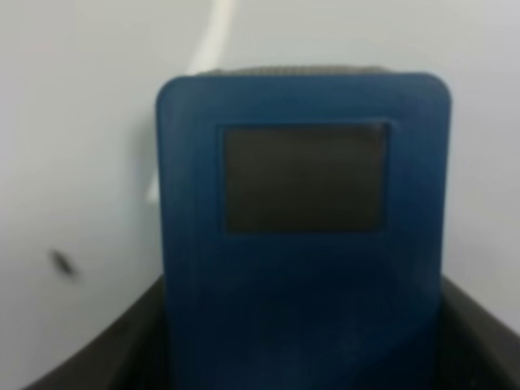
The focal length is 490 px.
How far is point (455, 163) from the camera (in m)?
0.138
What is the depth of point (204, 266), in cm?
8.9
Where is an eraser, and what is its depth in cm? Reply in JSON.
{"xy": [301, 204], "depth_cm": 8.8}
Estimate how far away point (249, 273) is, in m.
0.090
